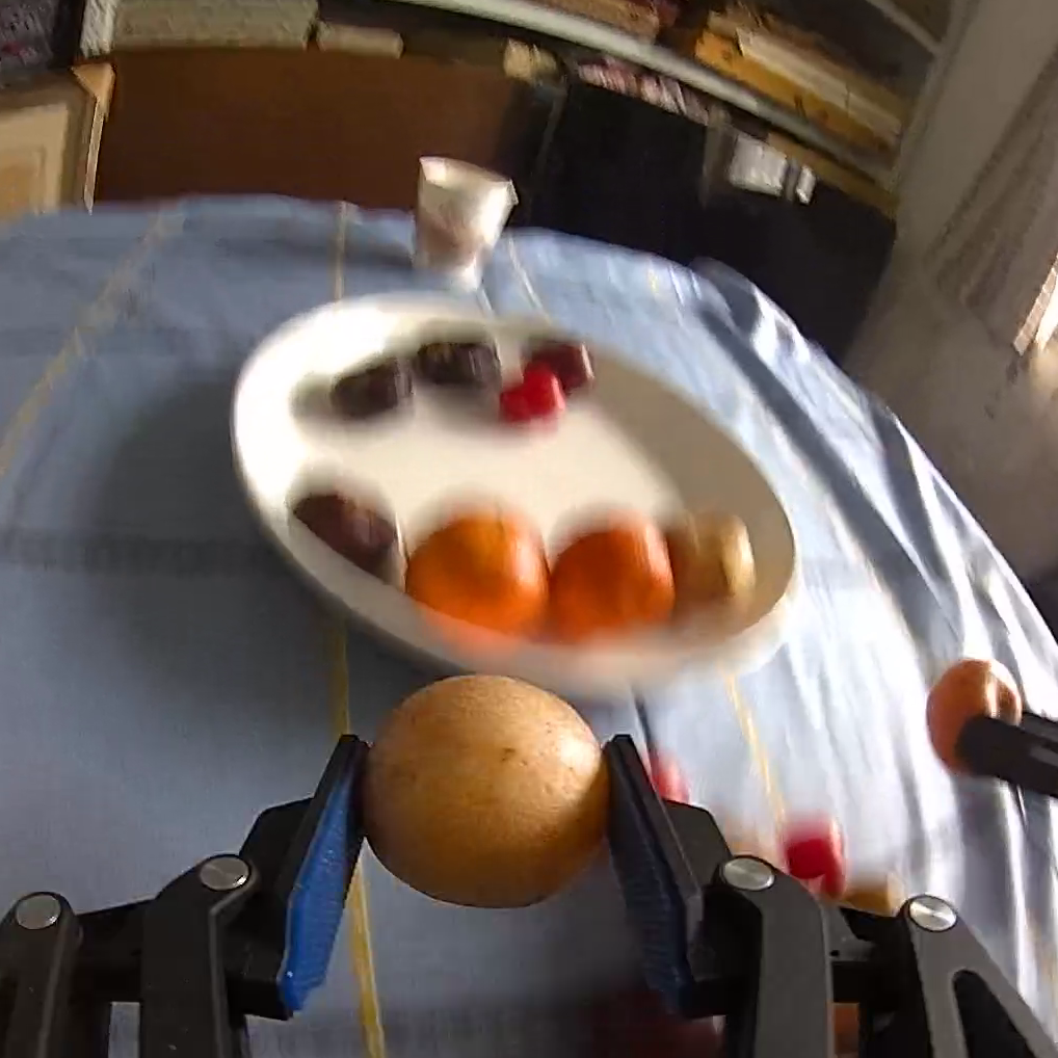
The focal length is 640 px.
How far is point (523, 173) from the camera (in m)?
1.09
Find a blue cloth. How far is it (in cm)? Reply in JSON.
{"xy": [79, 672], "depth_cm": 17.9}
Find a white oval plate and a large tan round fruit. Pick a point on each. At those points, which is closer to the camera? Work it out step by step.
White oval plate: at (628, 447), depth ≈ 34.3 cm
Large tan round fruit: at (483, 771), depth ≈ 10.2 cm
Comparison: 10.2 < 34.3
Closer: large tan round fruit
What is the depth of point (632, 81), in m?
1.02
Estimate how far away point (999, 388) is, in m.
1.11
